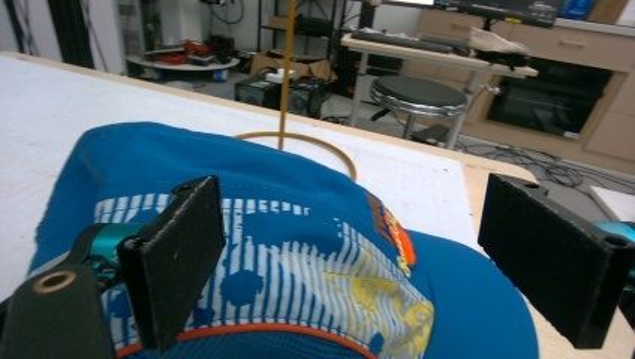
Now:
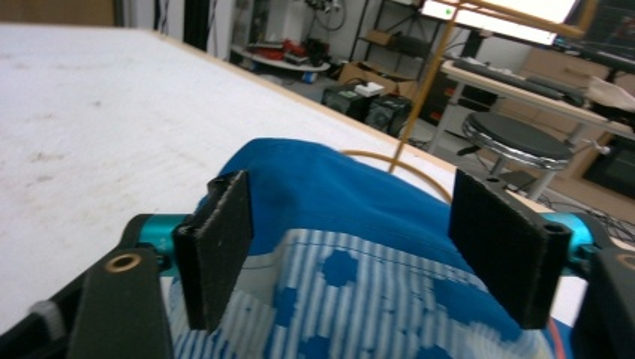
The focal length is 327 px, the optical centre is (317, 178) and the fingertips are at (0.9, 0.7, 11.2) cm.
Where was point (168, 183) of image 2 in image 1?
[36, 206]
